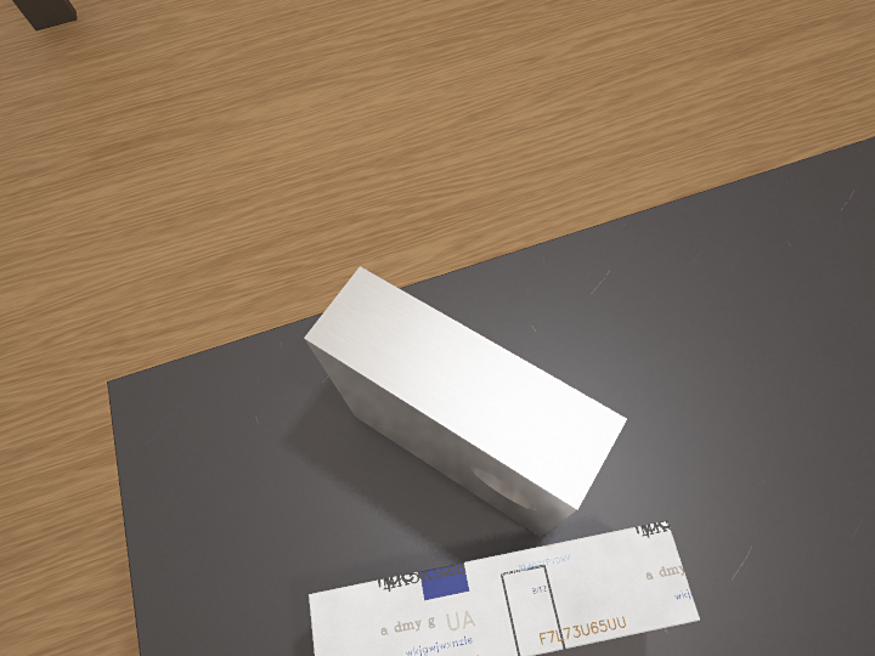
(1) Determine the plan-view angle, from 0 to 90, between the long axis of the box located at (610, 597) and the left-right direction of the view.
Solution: 11 degrees
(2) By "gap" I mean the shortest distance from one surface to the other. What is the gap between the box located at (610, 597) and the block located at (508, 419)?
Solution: 1.2 centimetres
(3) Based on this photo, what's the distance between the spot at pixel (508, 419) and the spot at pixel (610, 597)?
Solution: 12.7 centimetres
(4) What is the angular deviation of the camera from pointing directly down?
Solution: 23 degrees
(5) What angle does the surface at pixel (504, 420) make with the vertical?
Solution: 90 degrees
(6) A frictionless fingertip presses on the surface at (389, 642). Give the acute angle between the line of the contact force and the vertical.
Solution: 0 degrees
